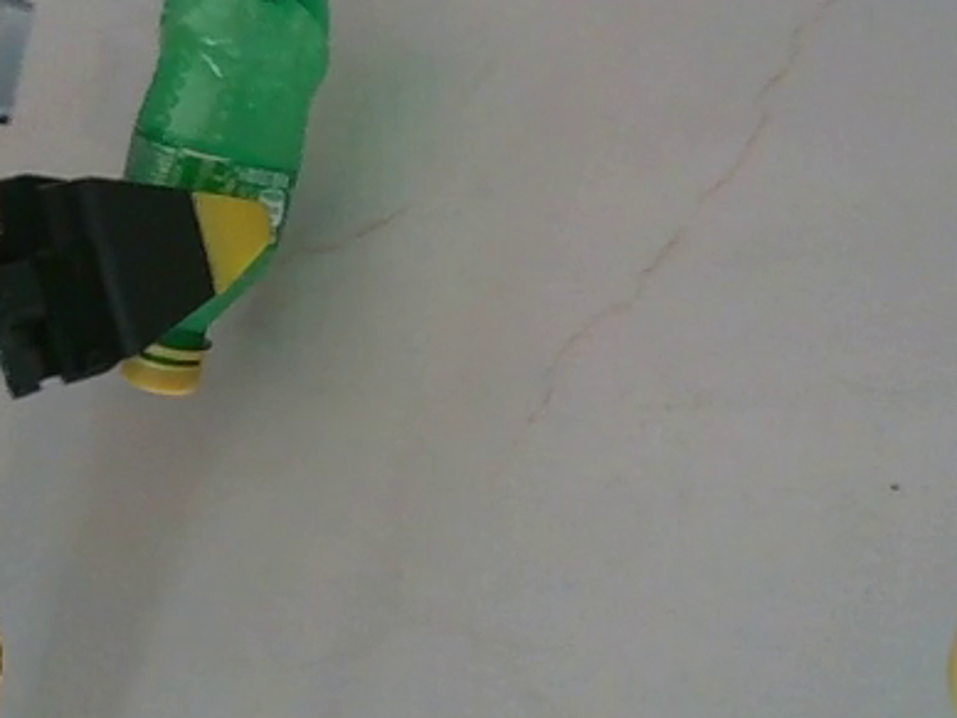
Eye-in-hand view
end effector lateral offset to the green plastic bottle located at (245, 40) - Left: 3.3 in.
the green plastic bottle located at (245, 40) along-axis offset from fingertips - 11.2 in.
